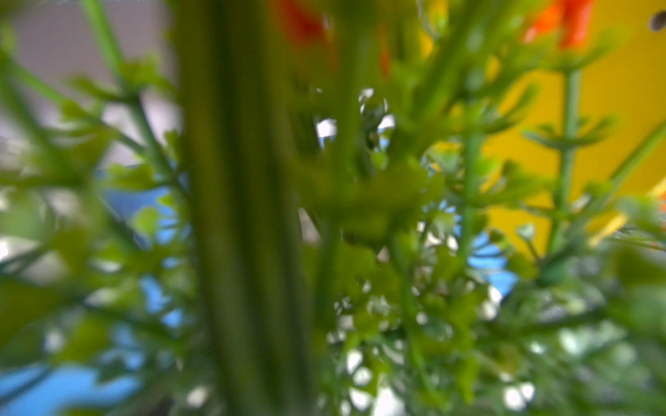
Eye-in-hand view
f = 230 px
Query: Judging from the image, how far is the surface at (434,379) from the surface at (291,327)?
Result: Approximately 7.0 cm
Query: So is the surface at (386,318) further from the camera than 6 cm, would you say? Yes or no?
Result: Yes
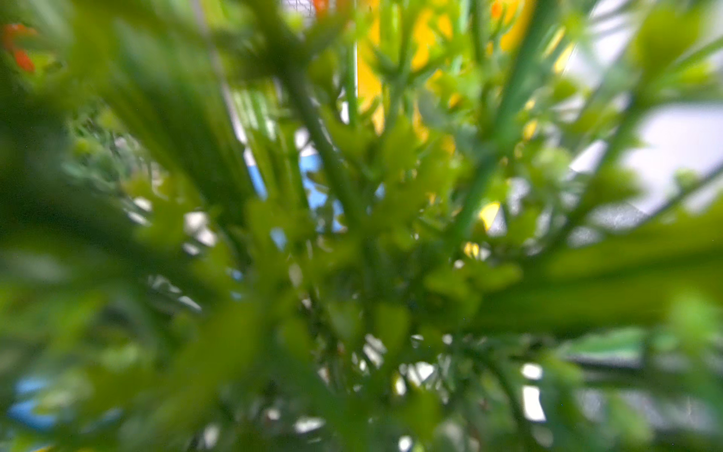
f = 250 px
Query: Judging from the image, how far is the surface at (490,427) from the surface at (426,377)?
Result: Approximately 2.1 cm
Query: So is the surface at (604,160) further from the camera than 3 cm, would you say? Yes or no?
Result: Yes
